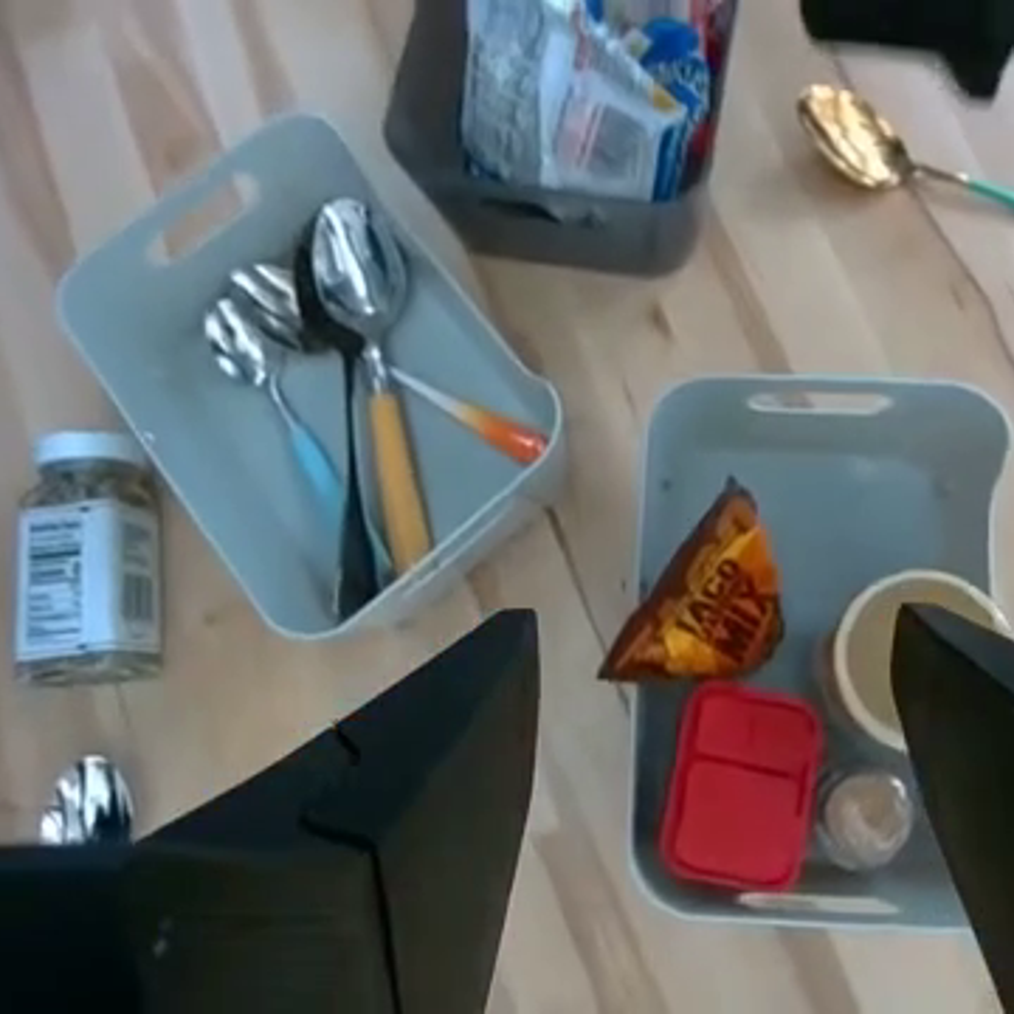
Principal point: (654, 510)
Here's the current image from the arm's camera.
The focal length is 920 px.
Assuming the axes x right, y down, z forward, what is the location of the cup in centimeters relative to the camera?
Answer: (7.1, 4.9, 29.4)
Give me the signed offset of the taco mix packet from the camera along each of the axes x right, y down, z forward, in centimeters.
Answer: (1.9, 3.5, 33.3)
